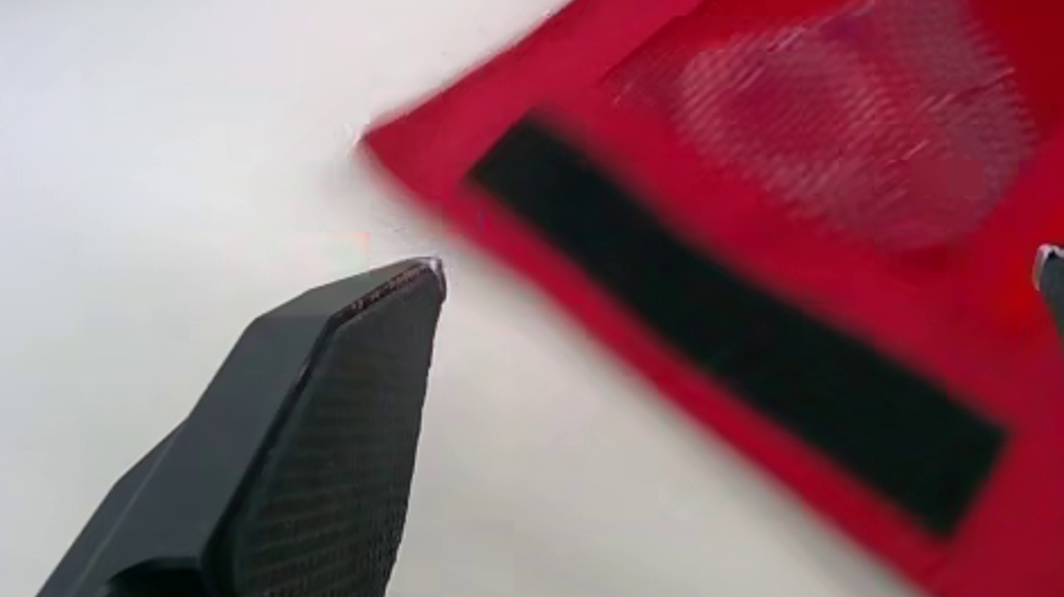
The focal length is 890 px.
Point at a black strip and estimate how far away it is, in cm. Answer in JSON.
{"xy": [887, 422], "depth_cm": 15.6}
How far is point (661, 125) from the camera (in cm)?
19.7
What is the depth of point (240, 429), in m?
0.064
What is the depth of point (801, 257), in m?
0.177
